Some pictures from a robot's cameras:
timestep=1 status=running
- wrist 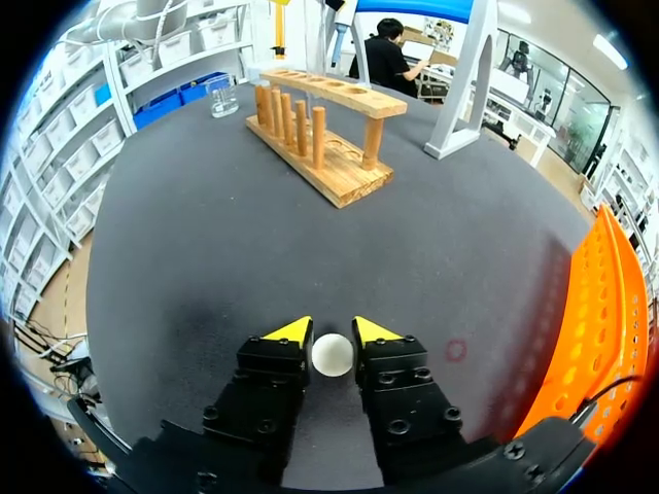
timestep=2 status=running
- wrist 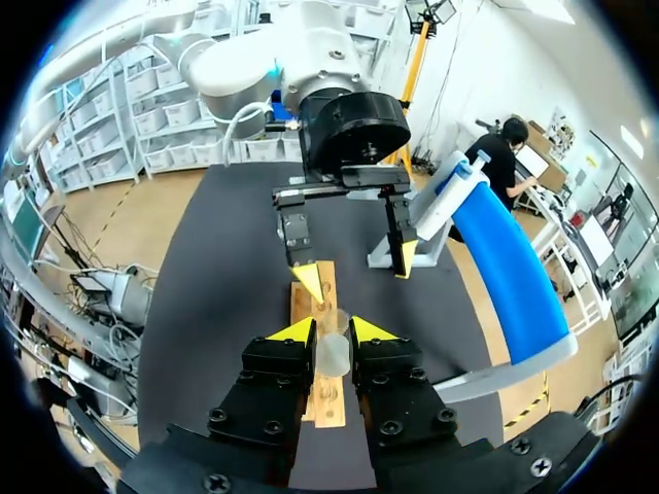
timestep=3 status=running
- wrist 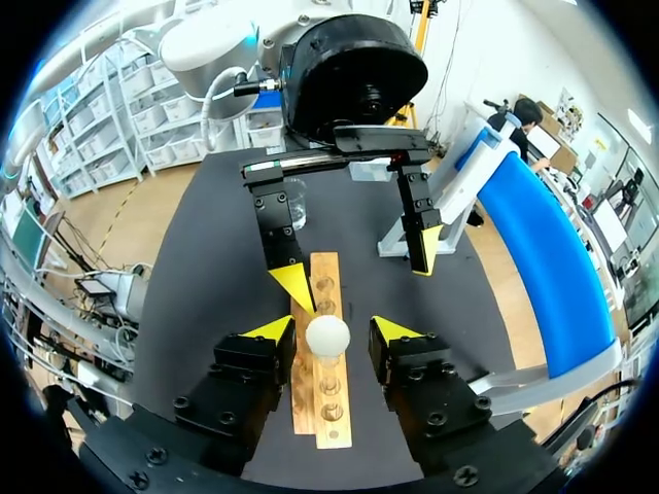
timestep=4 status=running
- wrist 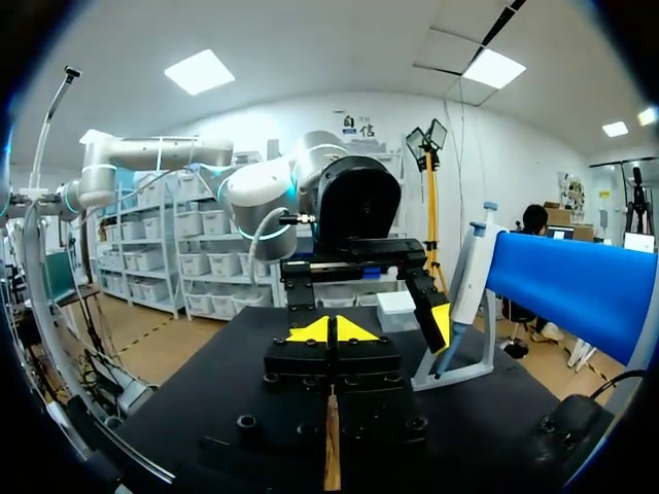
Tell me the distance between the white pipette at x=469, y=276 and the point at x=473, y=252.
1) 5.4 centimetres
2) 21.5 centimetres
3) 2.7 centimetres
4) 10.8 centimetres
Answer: 3
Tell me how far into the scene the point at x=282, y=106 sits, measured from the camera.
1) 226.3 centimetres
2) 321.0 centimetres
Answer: 1
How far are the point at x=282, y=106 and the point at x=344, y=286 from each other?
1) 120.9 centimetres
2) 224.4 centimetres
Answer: 2
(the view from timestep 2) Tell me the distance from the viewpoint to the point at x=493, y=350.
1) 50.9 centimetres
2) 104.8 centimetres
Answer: 2
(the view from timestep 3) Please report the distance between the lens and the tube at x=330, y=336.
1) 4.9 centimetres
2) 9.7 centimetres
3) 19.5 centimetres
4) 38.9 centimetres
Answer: 2
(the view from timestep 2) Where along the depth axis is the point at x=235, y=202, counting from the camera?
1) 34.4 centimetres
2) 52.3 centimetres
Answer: 2
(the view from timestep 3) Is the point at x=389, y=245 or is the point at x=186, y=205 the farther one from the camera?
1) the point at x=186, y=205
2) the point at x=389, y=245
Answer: 1
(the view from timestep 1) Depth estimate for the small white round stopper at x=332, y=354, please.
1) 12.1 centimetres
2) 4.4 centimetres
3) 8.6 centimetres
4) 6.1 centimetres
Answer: 3
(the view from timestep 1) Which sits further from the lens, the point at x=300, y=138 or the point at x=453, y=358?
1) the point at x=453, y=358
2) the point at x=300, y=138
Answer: 2
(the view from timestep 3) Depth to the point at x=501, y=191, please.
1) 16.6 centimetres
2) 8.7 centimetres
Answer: 1
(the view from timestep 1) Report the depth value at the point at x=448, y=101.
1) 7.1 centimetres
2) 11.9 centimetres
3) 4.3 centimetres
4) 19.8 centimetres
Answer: 4
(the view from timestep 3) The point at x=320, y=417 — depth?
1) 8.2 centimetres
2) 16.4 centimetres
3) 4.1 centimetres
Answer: 2
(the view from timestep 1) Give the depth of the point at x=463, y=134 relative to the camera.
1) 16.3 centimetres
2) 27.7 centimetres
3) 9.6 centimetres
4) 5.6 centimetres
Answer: 2
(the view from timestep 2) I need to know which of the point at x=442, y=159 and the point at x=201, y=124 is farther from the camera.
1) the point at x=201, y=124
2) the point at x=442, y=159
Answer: 2
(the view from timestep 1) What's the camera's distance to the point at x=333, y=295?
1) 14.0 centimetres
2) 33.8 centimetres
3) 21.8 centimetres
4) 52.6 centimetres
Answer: 1
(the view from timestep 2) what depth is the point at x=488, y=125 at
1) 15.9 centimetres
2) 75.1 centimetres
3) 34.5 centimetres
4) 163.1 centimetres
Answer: 4
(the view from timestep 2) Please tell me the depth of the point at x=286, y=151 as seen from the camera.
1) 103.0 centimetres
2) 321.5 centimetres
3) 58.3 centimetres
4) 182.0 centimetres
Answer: 4
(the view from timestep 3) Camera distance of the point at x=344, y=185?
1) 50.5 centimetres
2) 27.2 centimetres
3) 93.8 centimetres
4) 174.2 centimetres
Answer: 1
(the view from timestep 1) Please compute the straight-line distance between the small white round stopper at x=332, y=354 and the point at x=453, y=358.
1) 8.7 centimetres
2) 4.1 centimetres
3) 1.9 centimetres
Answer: 1
